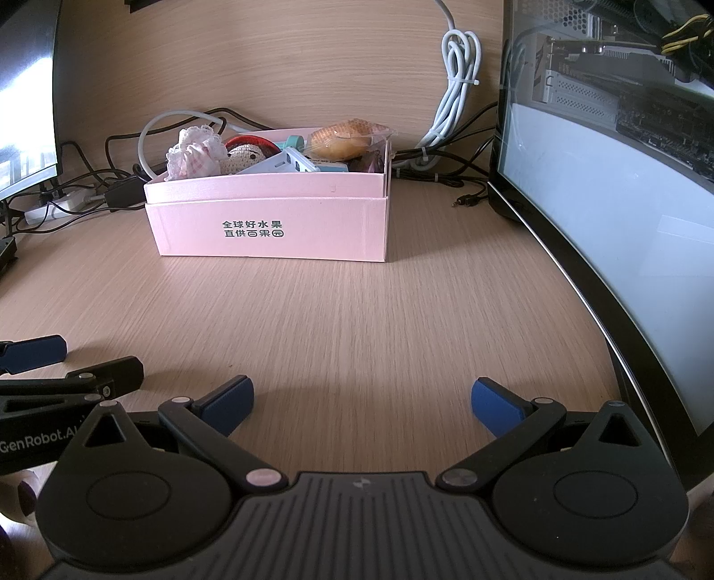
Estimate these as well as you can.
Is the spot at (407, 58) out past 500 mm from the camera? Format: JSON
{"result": false}
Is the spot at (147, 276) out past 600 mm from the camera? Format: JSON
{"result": false}
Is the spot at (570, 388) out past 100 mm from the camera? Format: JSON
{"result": true}
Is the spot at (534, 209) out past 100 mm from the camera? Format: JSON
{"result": true}
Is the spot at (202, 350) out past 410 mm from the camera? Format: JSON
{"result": false}
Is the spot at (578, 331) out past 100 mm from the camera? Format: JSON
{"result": true}
